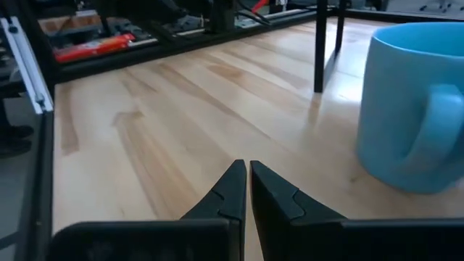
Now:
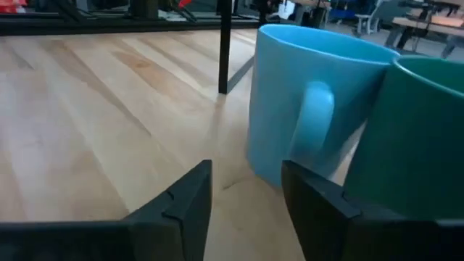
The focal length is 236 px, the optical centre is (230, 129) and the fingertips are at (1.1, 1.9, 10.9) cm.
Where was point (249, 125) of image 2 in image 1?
[360, 126]
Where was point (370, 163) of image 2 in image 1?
out of view
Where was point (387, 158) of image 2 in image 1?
out of view
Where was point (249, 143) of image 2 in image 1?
[360, 142]
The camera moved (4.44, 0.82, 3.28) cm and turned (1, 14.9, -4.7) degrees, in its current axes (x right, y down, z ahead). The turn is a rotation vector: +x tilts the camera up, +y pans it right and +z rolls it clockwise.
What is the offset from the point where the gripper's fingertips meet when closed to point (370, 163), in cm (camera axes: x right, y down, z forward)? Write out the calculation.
Same point in image 1: out of view, so can't triangulate
Depth: about 11.0 cm
Right of the camera = (x - centre x) * depth / focal length = (370 - 230) * 11.0 / 236 = 6.5 cm
Down from the camera = (y - centre y) * depth / focal length = (163 - 129) * 11.0 / 236 = 1.6 cm
From the fingertips = (right, down, depth) - fingertips = (6.5, 1.6, 11.0) - (1.1, 1.9, 10.9) = (5.4, -0.3, 0.1) cm
Between the fingers? no
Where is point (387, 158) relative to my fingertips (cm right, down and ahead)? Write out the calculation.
Same point in image 1: out of view, so can't triangulate
Depth: about 10.0 cm
Right of the camera = (x - centre x) * depth / focal length = (387 - 230) * 10.0 / 236 = 6.7 cm
Down from the camera = (y - centre y) * depth / focal length = (158 - 129) * 10.0 / 236 = 1.2 cm
From the fingertips = (right, down, depth) - fingertips = (6.7, 1.2, 10.0) - (1.1, 1.9, 10.9) = (5.6, -0.7, -0.9) cm
Between the fingers? no
